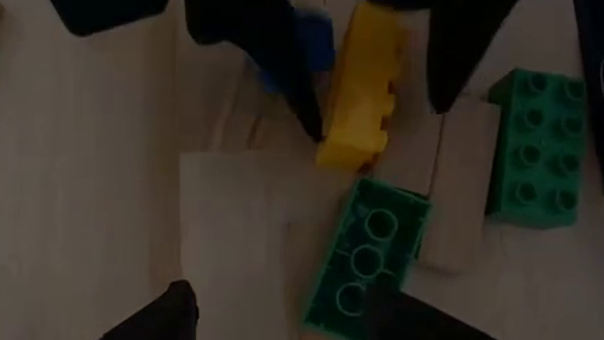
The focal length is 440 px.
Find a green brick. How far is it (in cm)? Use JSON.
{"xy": [533, 195], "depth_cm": 17.7}
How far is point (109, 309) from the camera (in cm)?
19.1
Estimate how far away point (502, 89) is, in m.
0.192
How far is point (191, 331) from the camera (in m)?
0.098
